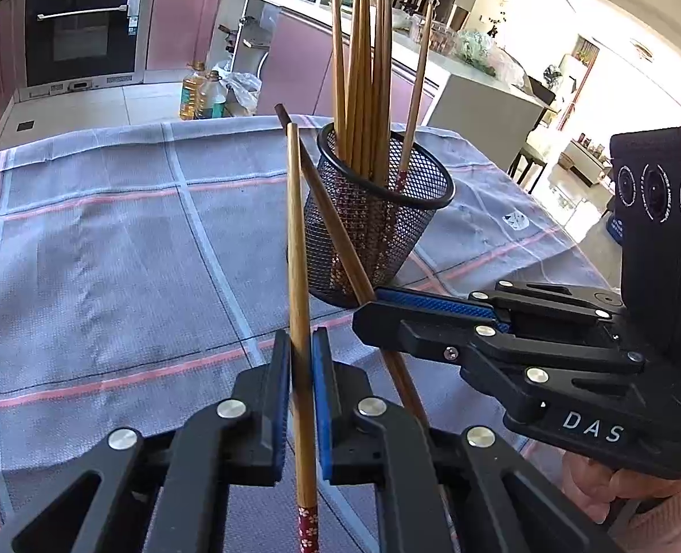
Q1. What's the distance to the spot at column 94, row 71 from the camera position (centimeters)? Return JSON.
A1. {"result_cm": 151.6}

Q2. What's the distance to the spot at column 413, row 2 from the camera position (centimeters)? Return JSON.
A2. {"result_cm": 291.7}

Q3. What's the distance to the spot at column 268, row 141 from the camera position (centimeters)? Return JSON.
A3. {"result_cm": 33.6}

Q4. What's the distance to the spot at column 118, row 138 from the camera position (centimeters)? Return JSON.
A4. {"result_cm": 25.5}

Q5. What's the distance to the spot at column 478, row 454 from the camera position (centimeters)? Return JSON.
A5. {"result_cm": 6.5}

Q6. What's the distance to the spot at column 131, row 405 from the camera position (centimeters)? Return JSON.
A6. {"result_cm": 14.7}

Q7. Distance of the spot at column 131, row 405 relative to the spot at column 478, row 454 (centimeters)? Return JSON.
A7. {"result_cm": 16.0}

